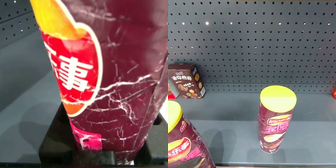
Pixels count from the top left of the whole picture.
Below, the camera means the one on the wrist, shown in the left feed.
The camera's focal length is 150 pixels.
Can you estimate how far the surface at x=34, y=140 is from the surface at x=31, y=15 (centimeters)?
about 34 cm
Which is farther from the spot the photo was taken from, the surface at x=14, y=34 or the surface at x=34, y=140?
the surface at x=14, y=34
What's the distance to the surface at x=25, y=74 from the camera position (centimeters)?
about 32 cm
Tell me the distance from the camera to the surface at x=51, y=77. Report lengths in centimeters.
about 32 cm
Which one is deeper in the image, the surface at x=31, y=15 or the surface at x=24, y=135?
the surface at x=31, y=15
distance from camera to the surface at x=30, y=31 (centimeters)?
about 44 cm
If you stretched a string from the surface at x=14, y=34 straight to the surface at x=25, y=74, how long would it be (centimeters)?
about 14 cm
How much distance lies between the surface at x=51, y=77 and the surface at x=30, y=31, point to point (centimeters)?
about 20 cm
